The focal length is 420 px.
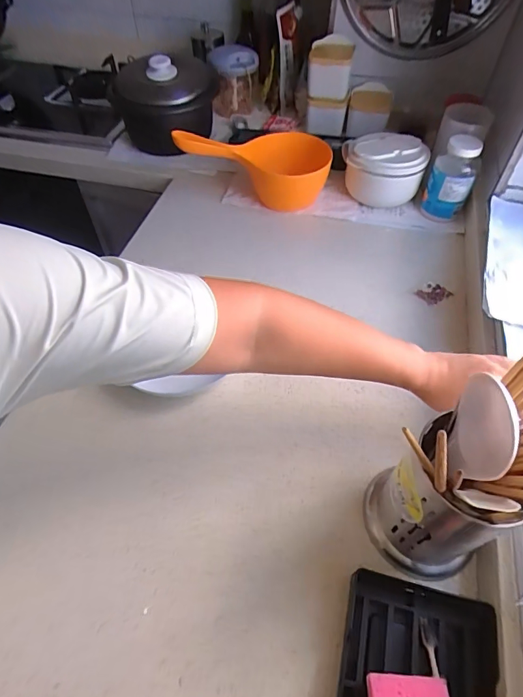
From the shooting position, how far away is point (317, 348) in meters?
0.373

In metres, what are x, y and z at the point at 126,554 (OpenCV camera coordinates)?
(-0.147, 0.224, 0.455)

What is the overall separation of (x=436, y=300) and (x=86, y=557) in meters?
0.603

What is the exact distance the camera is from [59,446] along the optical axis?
53.8 centimetres

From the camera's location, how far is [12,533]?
1.554 feet

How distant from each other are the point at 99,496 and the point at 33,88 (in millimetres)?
1268

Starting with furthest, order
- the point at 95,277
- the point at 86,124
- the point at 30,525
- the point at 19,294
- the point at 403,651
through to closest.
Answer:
the point at 86,124
the point at 30,525
the point at 403,651
the point at 95,277
the point at 19,294

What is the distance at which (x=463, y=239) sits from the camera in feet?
2.539

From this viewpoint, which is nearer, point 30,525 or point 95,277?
point 95,277

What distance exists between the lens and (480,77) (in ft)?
3.090

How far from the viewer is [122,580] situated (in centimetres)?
44.0

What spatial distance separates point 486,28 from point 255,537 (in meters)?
1.108

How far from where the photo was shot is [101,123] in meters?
1.020

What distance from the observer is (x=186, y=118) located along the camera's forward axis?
850mm

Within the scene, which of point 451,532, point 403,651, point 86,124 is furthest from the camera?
point 86,124

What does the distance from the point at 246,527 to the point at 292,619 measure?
0.324ft

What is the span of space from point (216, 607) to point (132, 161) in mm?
883

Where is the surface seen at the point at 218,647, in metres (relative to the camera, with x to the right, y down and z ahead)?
(-0.041, 0.289, 0.407)

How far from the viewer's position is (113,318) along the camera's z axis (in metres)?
0.258

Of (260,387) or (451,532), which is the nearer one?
(451,532)

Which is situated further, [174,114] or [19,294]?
[174,114]

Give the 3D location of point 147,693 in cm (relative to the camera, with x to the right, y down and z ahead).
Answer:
(-10.5, 31.7, 38.6)

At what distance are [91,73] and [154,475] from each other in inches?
43.08
